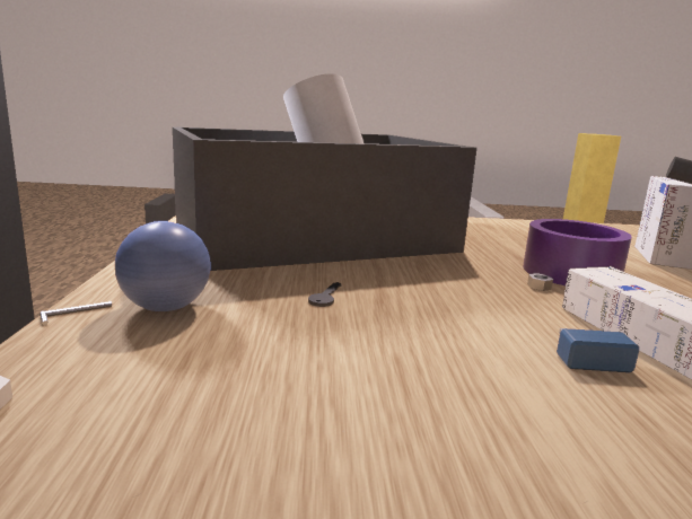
Out of the hex key @ (71, 310) and the surface at (216, 261), the one further from the camera is the surface at (216, 261).
Measured from the camera, the mug @ (322, 111) sits behind the surface at (11, 500) by 35.5 cm.
In camera coordinates, the nut @ (540, 282) has a depth of 46.8 cm.
The distance from the hex key @ (71, 310) to the mug @ (322, 111) is 32.4 cm.
In camera coordinates, the surface at (660, 211) has a depth of 56.6 cm.
